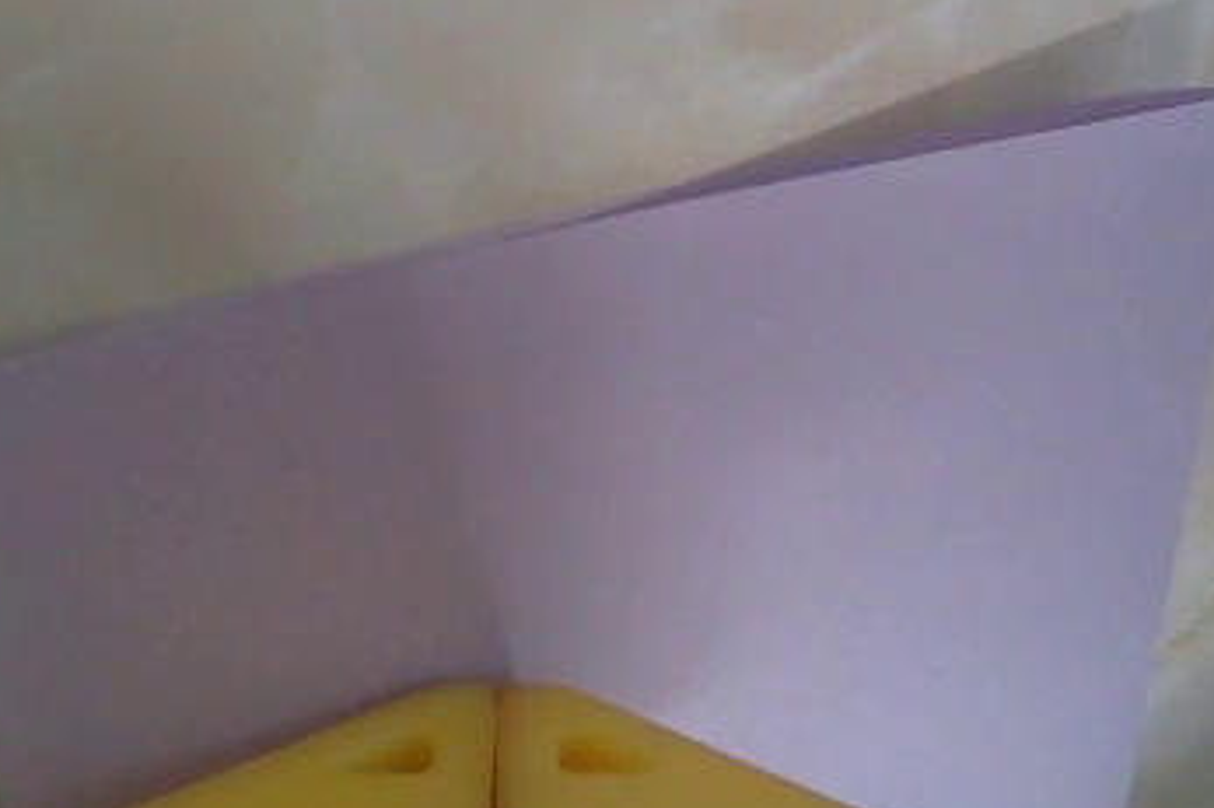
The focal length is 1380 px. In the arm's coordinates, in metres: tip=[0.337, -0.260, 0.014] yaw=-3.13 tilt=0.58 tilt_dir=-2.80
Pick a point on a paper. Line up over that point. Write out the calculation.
Paper: at (795, 452)
Spot straight below the gripper: (490, 752)
Gap right in the image: about 0.024 m
Gap up in the image: about 0.018 m
Image right, in the arm's axes = (cos(yaw), sin(yaw)) = (cos(-3.13), sin(-3.13)) = (-1.000, -0.012)
Image up, in the arm's axes = (-sin(yaw), cos(yaw)) = (0.012, -1.000)
Move = gap right * image right + gap up * image up = 0.024 * (-1.000, -0.012) + 0.018 * (0.012, -1.000) = (-0.024, -0.018) m
Goal = tip + move = (0.337, -0.260) + (-0.024, -0.018) = (0.313, -0.278) m
Length of the move = sqrt((-0.024)^2 + (-0.018)^2) = 0.030 m
Lined up before the move (within 0.02 m)? 0.030 >= 0.02, so no
